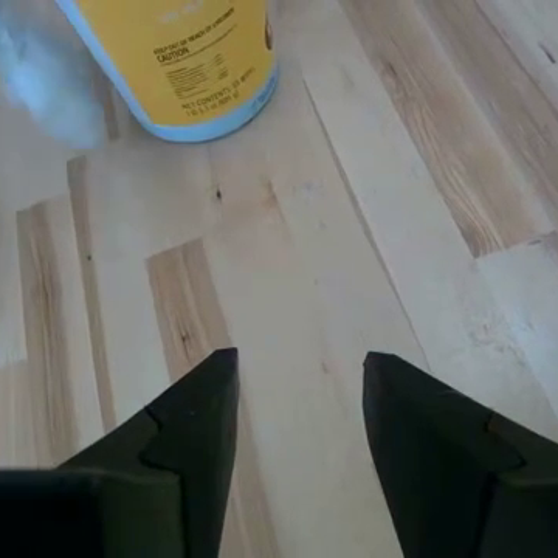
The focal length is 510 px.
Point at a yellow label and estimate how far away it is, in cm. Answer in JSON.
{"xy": [188, 47], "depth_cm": 27.3}
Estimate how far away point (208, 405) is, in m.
0.077
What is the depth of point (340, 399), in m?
0.256
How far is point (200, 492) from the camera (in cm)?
6.8
